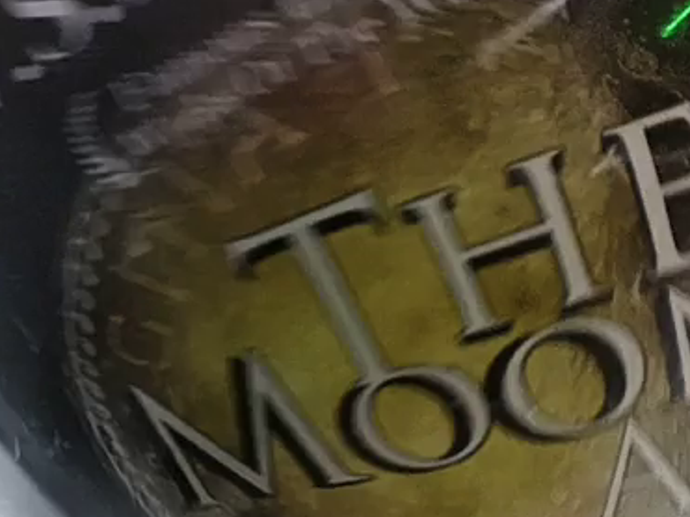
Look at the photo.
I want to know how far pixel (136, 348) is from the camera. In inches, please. 2.9 inches
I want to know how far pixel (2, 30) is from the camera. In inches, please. 2.3 inches
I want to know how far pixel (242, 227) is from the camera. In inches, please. 2.5 inches
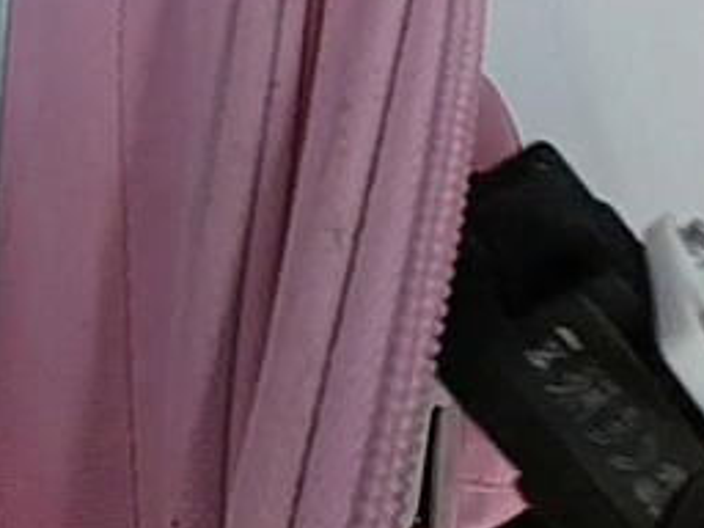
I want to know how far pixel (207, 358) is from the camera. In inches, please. 4.0 inches
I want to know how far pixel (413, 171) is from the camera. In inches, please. 3.6 inches
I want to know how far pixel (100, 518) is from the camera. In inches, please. 4.7 inches
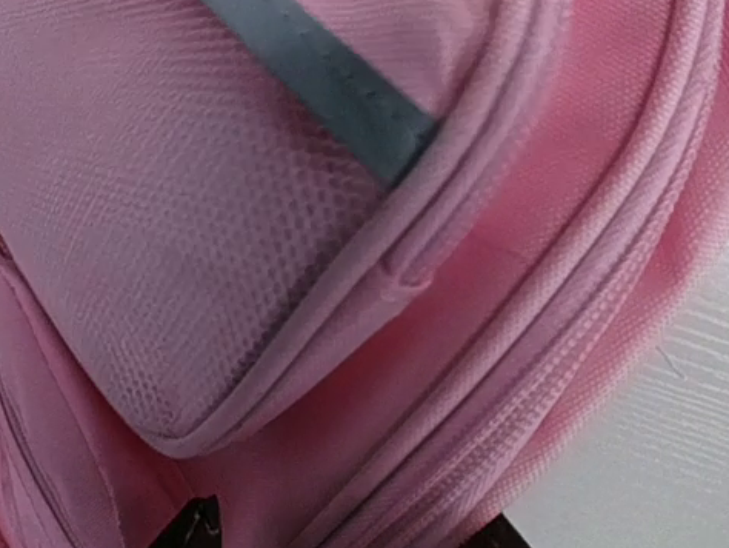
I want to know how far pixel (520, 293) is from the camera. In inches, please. 3.1 inches
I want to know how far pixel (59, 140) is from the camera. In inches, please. 4.1 inches
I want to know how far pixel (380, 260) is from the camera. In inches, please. 3.1 inches
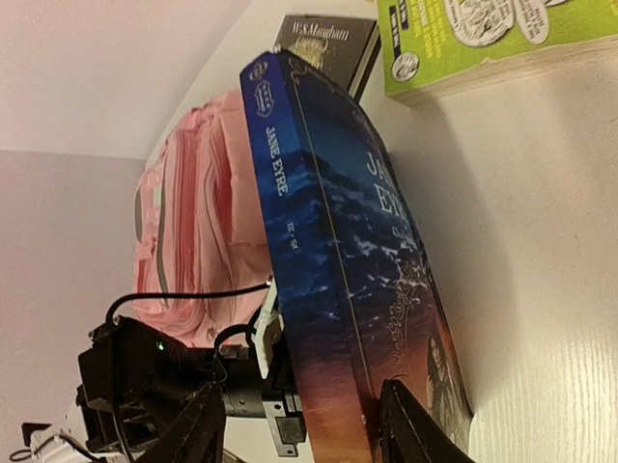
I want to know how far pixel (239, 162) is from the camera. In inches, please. 11.2 inches
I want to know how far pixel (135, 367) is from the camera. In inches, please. 6.4 inches
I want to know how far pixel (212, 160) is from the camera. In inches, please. 11.9 inches
